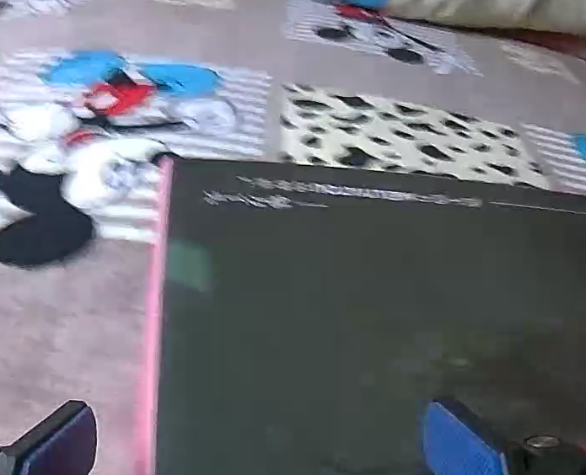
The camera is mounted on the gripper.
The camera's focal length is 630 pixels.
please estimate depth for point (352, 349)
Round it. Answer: About 0.17 metres from the camera.
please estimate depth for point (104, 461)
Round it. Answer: About 0.25 metres from the camera.
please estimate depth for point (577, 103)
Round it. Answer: About 0.84 metres from the camera.
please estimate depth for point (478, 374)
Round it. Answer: About 0.17 metres from the camera.
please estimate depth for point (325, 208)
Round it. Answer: About 0.23 metres from the camera.
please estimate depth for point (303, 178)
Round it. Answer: About 0.24 metres from the camera.
